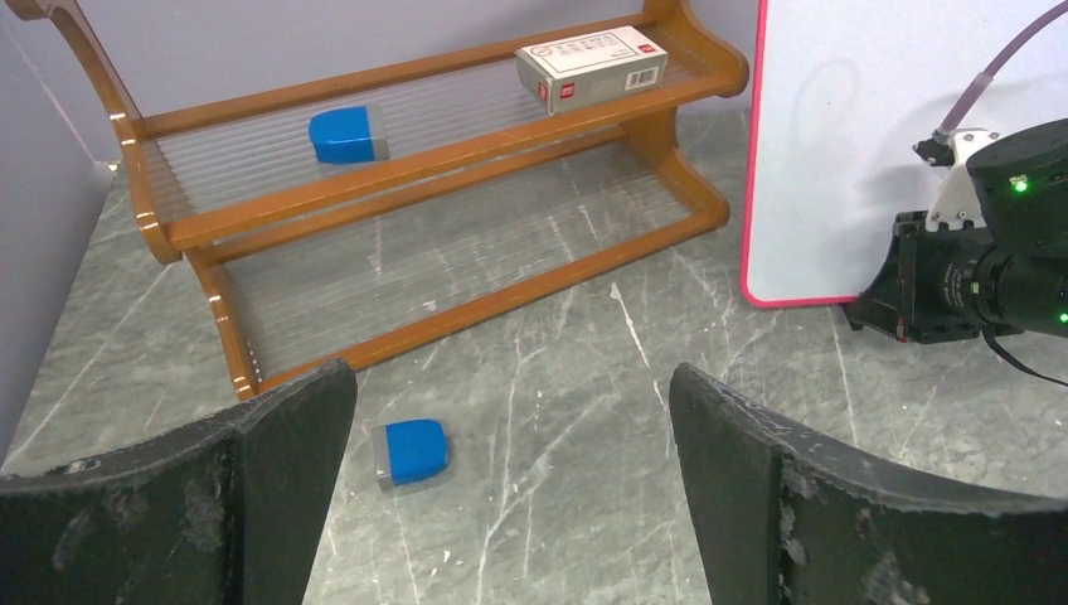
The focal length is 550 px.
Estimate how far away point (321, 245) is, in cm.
54.8
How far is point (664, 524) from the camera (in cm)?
39.8
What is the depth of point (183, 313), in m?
0.490
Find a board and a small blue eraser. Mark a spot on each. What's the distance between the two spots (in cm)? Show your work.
Board: at (865, 68), depth ≈ 44.8 cm
Small blue eraser: at (346, 131), depth ≈ 38.1 cm
Gap in the image plane ≈ 41.5 cm
Depth gap = 44.8 - 38.1 = 6.7 cm
Straight-line distance = sqrt(gap in the image plane^2 + depth gap^2) = sqrt(41.5^2 + 6.7^2) = 42.0 cm
